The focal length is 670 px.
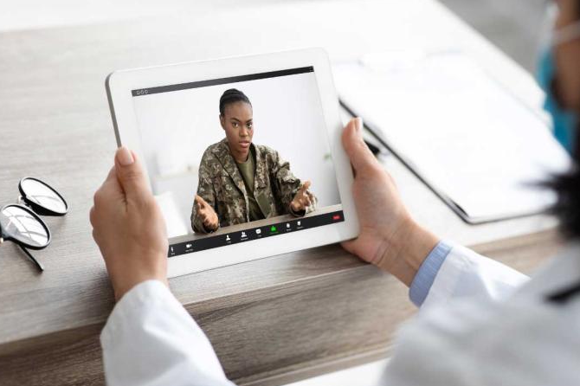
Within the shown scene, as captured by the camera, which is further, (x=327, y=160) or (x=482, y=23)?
(x=482, y=23)

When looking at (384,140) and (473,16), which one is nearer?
(384,140)

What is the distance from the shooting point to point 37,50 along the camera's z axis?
52.6 inches

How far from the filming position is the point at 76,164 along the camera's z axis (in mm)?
1073

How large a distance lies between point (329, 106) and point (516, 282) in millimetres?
363

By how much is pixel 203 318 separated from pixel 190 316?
0.14m

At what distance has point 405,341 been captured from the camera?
59 cm

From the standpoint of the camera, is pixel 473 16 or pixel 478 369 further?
pixel 473 16

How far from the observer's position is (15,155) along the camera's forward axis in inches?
42.4

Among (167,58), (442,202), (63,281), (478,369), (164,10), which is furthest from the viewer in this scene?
(164,10)

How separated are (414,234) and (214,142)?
12.5 inches

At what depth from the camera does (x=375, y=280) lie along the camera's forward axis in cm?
108

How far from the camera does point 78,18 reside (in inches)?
114

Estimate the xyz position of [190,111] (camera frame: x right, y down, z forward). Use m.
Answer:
(-0.13, -0.11, 0.91)

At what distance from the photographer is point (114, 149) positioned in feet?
3.64

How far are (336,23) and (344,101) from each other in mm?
319

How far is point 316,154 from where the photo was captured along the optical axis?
3.20 feet

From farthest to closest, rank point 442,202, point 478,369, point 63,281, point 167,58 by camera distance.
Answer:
point 167,58 → point 442,202 → point 63,281 → point 478,369

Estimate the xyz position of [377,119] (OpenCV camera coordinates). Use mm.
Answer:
(162, -138, 1245)

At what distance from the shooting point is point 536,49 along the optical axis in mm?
2998

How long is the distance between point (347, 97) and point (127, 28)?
0.50m

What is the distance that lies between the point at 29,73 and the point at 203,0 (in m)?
1.97

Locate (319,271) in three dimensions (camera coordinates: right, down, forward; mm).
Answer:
(42, 110, 941)
